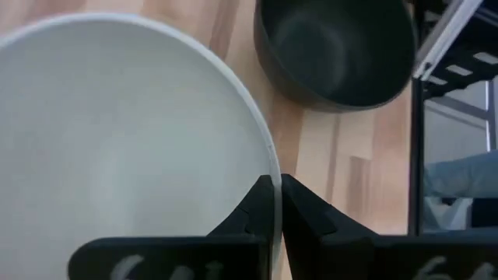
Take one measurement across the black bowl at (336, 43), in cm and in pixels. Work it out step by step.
True span ≈ 13.2 cm
Opposite edges: (258, 55), (414, 55)
Apparent span = 414 - 258 = 156 px
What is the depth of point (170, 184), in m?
0.14
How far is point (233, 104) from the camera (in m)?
0.11
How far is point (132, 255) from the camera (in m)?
0.04
